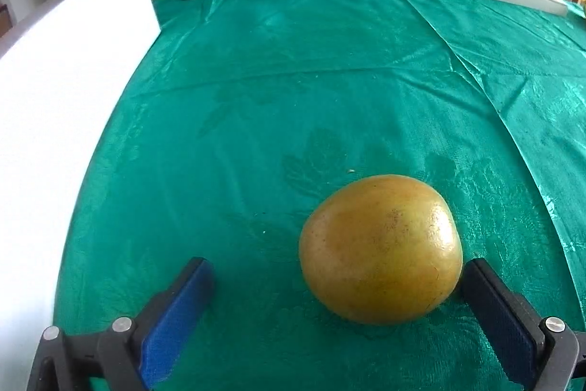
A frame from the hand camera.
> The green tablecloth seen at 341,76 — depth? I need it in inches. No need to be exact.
The camera is 7 in from the green tablecloth seen at 341,76.
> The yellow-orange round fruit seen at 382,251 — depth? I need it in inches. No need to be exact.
The camera is 3 in from the yellow-orange round fruit seen at 382,251.
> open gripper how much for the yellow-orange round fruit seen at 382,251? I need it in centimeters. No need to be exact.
It measures about 5 cm.
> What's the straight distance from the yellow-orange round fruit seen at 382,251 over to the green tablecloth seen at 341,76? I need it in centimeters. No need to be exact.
That's roughly 14 cm.
